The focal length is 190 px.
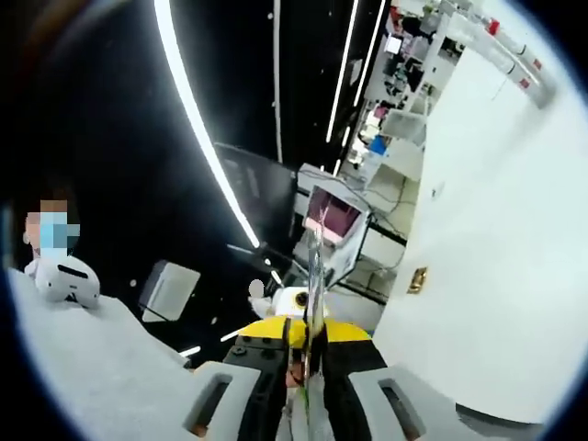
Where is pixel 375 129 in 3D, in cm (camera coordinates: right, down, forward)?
(194.6, -282.6, 467.0)

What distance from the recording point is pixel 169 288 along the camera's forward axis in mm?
2127

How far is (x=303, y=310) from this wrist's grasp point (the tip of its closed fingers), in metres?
0.133

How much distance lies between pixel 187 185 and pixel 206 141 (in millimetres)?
748

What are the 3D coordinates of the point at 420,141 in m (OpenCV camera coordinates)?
(1.190, -0.925, 1.612)

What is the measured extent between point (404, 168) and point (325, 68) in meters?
2.968

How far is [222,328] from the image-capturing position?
4.326 meters

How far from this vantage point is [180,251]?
8.510ft

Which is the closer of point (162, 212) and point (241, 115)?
point (162, 212)

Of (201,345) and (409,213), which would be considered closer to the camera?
(409,213)

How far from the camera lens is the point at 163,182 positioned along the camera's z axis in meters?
1.845

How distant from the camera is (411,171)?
2.489 metres

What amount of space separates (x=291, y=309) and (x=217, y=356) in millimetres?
5580

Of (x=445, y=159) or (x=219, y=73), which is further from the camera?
(x=219, y=73)

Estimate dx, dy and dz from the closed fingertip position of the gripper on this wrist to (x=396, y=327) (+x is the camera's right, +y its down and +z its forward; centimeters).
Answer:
(18.5, 15.6, 22.3)

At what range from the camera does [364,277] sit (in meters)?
2.354

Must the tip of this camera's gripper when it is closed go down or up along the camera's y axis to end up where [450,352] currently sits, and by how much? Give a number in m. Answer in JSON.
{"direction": "down", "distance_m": 0.109}

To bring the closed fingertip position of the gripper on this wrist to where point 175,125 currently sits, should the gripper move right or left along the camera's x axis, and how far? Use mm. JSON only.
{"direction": "left", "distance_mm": 1481}

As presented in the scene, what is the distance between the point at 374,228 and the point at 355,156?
16.114 feet

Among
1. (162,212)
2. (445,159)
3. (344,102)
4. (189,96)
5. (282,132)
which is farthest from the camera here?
(344,102)

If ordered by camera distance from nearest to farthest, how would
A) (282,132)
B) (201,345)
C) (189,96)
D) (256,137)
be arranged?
(189,96), (256,137), (282,132), (201,345)

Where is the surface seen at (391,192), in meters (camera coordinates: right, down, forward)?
(1.654, -0.722, 3.434)

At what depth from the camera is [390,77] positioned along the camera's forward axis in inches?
140.48

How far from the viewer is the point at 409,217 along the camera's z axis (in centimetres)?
247.8

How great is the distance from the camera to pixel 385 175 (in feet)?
11.172

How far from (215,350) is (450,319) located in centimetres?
563.5

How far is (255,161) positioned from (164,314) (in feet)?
9.438
